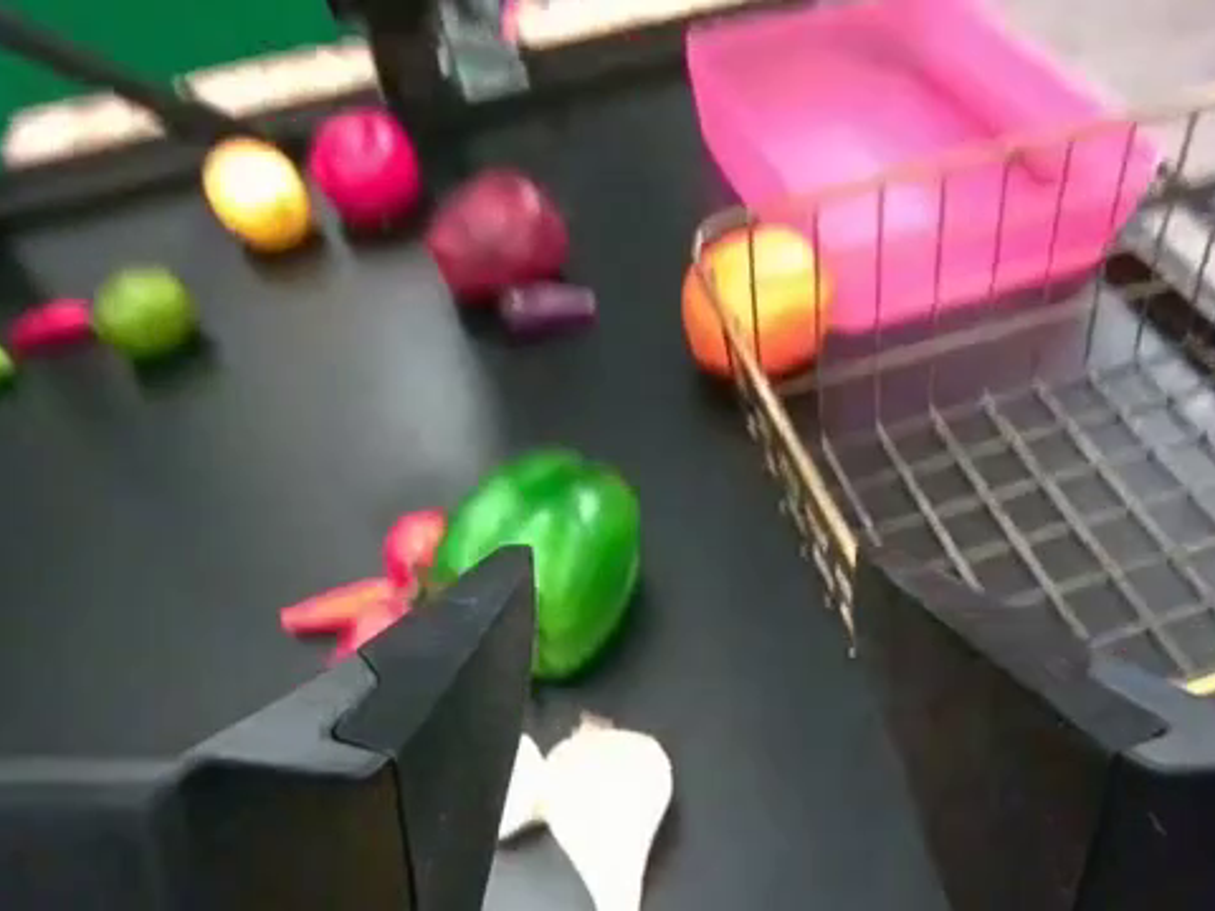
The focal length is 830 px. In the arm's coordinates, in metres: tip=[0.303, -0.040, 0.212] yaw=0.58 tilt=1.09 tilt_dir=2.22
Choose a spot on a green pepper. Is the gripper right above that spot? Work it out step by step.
Green pepper: at (553, 504)
Spot straight below the gripper: below the image
Gap right in the image ≈ -0.060 m
Gap up in the image ≈ 0.130 m
Image right, in the arm's axes = (cos(yaw), sin(yaw)) = (cos(0.58), sin(0.58)) = (0.836, 0.548)
Image up, in the arm's axes = (-sin(yaw), cos(yaw)) = (-0.548, 0.836)
Move = gap right · image right + gap up · image up = -0.060 · (0.836, 0.548) + 0.130 · (-0.548, 0.836) = (-0.121, 0.076) m
New position = tip + move = (0.303, -0.040) + (-0.121, 0.076) = (0.182, 0.036) m
Distance to move = √((-0.121)² + 0.076²) = 0.143 m
Lined up (within 0.02 m)? 0.143 ≥ 0.02, so no
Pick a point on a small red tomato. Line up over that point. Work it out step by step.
Small red tomato: at (413, 540)
Spot straight below the gripper: below the image
Gap right in the image ≈ -0.130 m
Gap up in the image ≈ 0.148 m
Image right, in the arm's axes = (cos(yaw), sin(yaw)) = (cos(0.58), sin(0.58)) = (0.836, 0.548)
Image up, in the arm's axes = (-sin(yaw), cos(yaw)) = (-0.548, 0.836)
Move = gap right · image right + gap up · image up = -0.130 · (0.836, 0.548) + 0.148 · (-0.548, 0.836) = (-0.190, 0.052) m
New position = tip + move = (0.303, -0.040) + (-0.190, 0.052) = (0.113, 0.012) m
Distance to move = √((-0.190)² + 0.052²) = 0.197 m
Lined up already (within 0.02 m)? 0.197 ≥ 0.02, so no
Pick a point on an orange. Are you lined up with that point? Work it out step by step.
Orange: at (788, 282)
Spot straight below the gripper: below the image
Gap right in the image ≈ 0.042 m
Gap up in the image ≈ 0.257 m
Image right, in the arm's axes = (cos(yaw), sin(yaw)) = (cos(0.58), sin(0.58)) = (0.836, 0.548)
Image up, in the arm's axes = (-sin(yaw), cos(yaw)) = (-0.548, 0.836)
Move = gap right · image right + gap up · image up = 0.042 · (0.836, 0.548) + 0.257 · (-0.548, 0.836) = (-0.106, 0.238) m
New position = tip + move = (0.303, -0.040) + (-0.106, 0.238) = (0.197, 0.198) m
Distance to move = √((-0.106)² + 0.238²) = 0.261 m
Lined up (within 0.02 m)? 0.261 ≥ 0.02, so no
